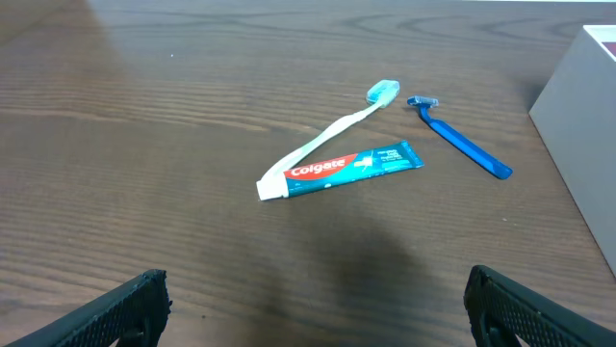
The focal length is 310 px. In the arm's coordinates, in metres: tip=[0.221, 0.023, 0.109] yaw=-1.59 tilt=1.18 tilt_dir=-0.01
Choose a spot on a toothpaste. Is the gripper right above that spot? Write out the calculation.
Toothpaste: at (343, 169)
Where the gripper would land: below the image
Error right in the image ~ 0.025 m
Error up in the image ~ 0.141 m
Image right, in the arm's axes = (cos(yaw), sin(yaw)) = (cos(-1.59), sin(-1.59)) = (-0.019, -1.000)
Image up, in the arm's axes = (-sin(yaw), cos(yaw)) = (1.000, -0.019)
Move = error right * image right + error up * image up = 0.025 * (-0.019, -1.000) + 0.141 * (1.000, -0.019) = (0.141, -0.028) m
Target = tip + move = (0.221, 0.023) + (0.141, -0.028) = (0.362, -0.005) m
Length of the move = sqrt(0.141**2 + (-0.028)**2) = 0.144 m
Lined up (within 0.02 m)? 0.144 >= 0.02, so no
